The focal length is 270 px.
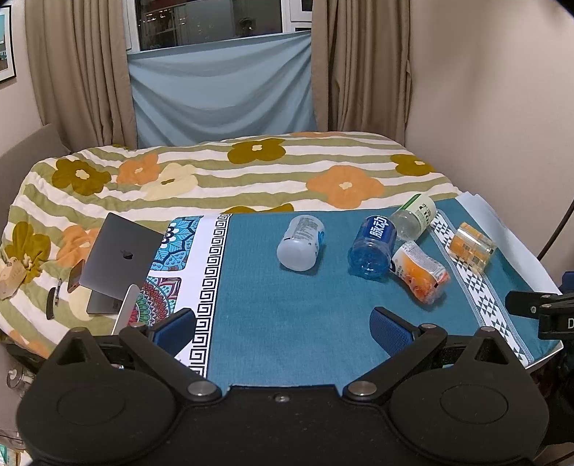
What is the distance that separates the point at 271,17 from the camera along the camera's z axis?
1.19 m

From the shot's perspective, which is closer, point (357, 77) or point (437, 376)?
point (437, 376)

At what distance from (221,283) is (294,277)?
111mm

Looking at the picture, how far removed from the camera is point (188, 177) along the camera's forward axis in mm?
1033

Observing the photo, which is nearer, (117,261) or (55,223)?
(117,261)

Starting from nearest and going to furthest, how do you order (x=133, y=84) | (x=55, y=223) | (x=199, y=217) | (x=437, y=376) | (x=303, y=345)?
(x=437, y=376) < (x=303, y=345) < (x=199, y=217) < (x=55, y=223) < (x=133, y=84)

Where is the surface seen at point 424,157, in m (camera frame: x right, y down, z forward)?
(0.749, -0.422, 1.317)

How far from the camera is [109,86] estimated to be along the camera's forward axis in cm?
110.8

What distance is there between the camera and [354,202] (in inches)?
34.67

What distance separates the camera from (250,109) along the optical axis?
4.938 ft

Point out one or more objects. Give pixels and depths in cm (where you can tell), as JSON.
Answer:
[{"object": "flowered bedspread", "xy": [252, 178], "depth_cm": 101.6}, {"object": "teal cloth", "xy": [288, 312], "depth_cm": 35.5}, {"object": "patterned cloth strip", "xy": [200, 272], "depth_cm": 41.5}, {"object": "wall", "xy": [506, 105]}, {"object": "grey laptop", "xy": [118, 260], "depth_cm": 61.1}]

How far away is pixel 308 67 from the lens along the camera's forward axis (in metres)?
1.39

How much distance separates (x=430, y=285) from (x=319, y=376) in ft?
0.61

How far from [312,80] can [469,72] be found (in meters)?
0.85

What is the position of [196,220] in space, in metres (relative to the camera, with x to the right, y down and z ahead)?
(-0.182, -0.026, 0.525)

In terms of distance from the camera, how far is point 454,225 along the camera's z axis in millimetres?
488

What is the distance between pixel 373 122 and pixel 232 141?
33.69 inches

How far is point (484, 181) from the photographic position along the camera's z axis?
2.920ft
